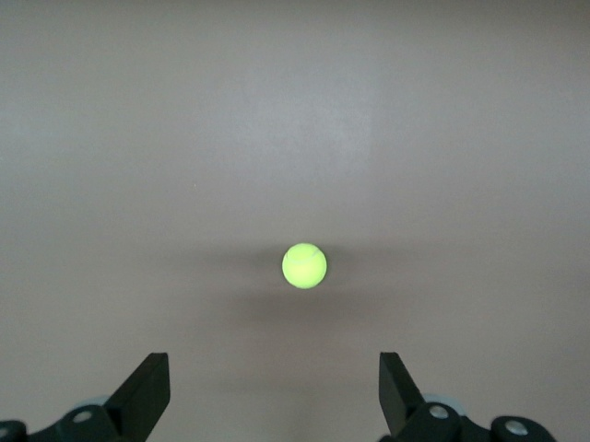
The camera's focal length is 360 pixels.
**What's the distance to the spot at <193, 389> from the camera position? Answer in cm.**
58.5 centimetres

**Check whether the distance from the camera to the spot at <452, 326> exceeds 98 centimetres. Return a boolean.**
false

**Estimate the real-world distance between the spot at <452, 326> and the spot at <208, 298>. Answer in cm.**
38.6 centimetres

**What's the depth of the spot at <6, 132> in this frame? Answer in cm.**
53.6 centimetres

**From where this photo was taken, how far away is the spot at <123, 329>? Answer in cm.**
57.5 centimetres

